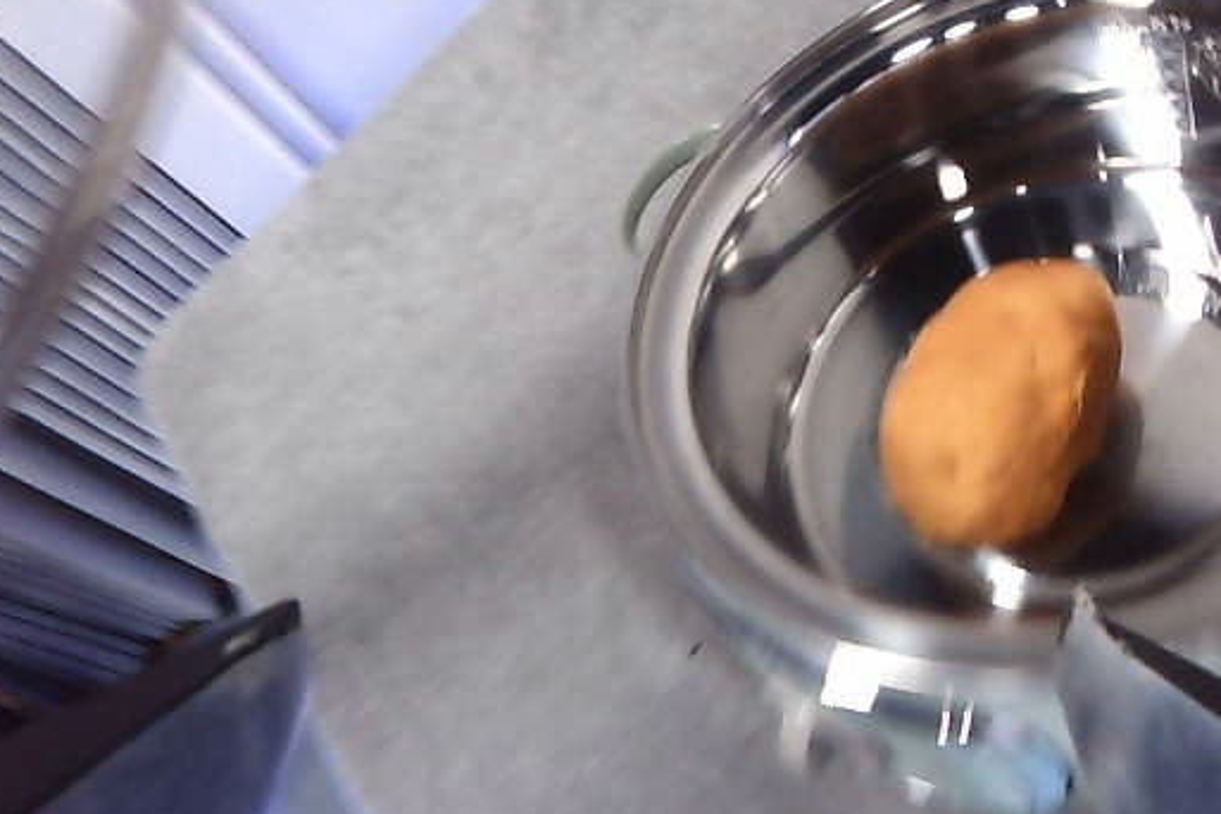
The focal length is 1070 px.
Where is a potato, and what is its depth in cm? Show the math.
Pixel: (998, 401)
Opposite edges: (921, 536), (1083, 266)
Size in the image = √((1083 − 921)² + (536 − 266)²) = 315 px
Actual size ≈ 9.5 cm
Depth = focal length × actual size / size in the image = 1070 × 9.5 / 315 = 32.3 cm
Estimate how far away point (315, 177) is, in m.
0.742
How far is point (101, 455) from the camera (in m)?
1.457
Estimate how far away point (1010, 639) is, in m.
0.246
